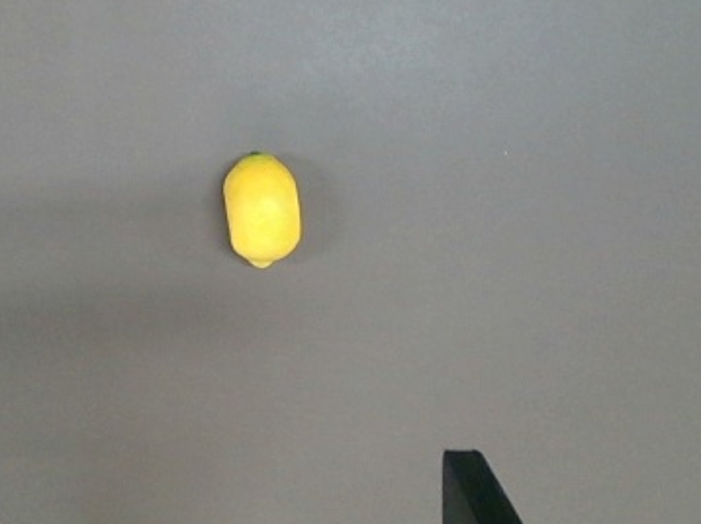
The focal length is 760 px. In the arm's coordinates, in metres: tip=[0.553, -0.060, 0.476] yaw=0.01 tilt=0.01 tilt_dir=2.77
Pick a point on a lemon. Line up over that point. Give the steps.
Lemon: pixel (261, 192)
Going straight down, the gripper lands at: (256, 207)
Offset right in the picture ≈ 0.004 m
Offset up in the picture ≈ 0.012 m
Picture right, in the arm's axes = (cos(yaw), sin(yaw)) = (cos(0.01), sin(0.01)) = (1.000, 0.010)
Picture up, in the arm's axes = (-sin(yaw), cos(yaw)) = (-0.010, 1.000)
Move = offset right × picture right + offset up × picture up = 0.004 × (1.000, 0.010) + 0.012 × (-0.010, 1.000) = (0.004, 0.012) m
Goal = tip + move = (0.553, -0.060) + (0.004, 0.012) = (0.557, -0.048) m
Distance to move = √(0.004² + 0.012²) = 0.013 m
Lined up to begin with (within 0.02 m)? 0.013 < 0.02, so yes
